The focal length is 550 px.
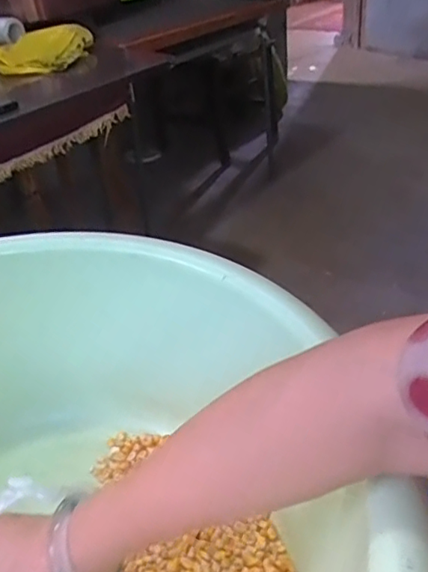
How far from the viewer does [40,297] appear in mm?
579

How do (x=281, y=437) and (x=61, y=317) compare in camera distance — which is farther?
(x=61, y=317)

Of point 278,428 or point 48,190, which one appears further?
point 48,190

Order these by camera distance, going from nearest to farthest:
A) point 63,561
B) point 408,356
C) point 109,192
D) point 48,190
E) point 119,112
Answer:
1. point 408,356
2. point 63,561
3. point 119,112
4. point 109,192
5. point 48,190

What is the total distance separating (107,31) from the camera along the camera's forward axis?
54.14 inches

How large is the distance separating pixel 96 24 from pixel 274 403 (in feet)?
4.32

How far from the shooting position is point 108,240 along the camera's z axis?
21.60 inches

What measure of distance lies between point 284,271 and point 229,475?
1304mm

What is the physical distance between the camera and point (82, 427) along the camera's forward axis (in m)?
0.63

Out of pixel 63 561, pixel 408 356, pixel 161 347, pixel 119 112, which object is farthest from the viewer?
pixel 119 112

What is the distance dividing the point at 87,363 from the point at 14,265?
0.13 meters

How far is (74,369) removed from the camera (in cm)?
61.0

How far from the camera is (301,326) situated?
0.45 m

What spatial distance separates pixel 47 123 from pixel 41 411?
616 millimetres

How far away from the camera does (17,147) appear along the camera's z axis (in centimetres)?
101.6

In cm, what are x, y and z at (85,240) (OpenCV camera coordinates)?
(-12.7, -4.5, 55.5)

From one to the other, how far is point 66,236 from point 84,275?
0.04 m

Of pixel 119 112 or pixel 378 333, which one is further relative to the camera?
pixel 119 112

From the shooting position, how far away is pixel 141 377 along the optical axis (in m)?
0.61

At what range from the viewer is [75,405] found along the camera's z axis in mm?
624

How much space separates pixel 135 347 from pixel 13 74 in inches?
28.83

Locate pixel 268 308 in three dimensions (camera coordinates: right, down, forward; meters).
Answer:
(0.046, 0.018, 0.466)

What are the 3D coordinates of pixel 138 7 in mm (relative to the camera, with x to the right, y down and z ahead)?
(-228, -845, 1656)
